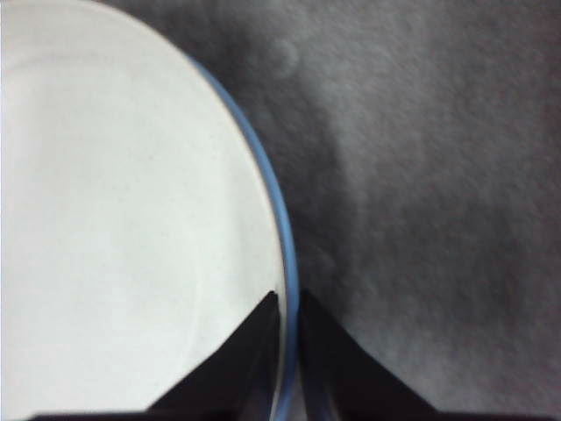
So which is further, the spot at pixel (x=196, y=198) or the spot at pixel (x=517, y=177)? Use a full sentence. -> Between the spot at pixel (x=517, y=177) and the spot at pixel (x=196, y=198), the one that lies farther from the camera is the spot at pixel (x=196, y=198).
